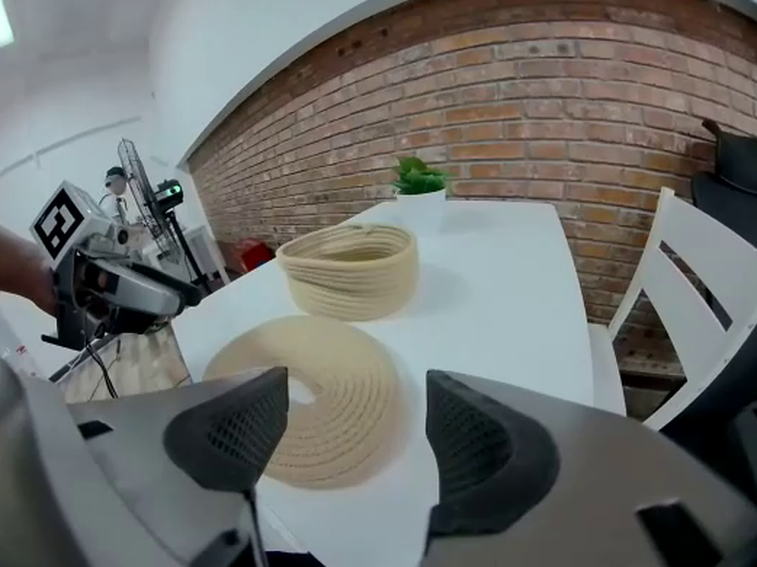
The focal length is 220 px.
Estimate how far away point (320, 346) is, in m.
0.233
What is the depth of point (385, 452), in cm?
13.9
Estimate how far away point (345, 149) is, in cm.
87.9
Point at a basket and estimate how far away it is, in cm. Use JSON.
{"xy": [347, 272], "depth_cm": 24.5}
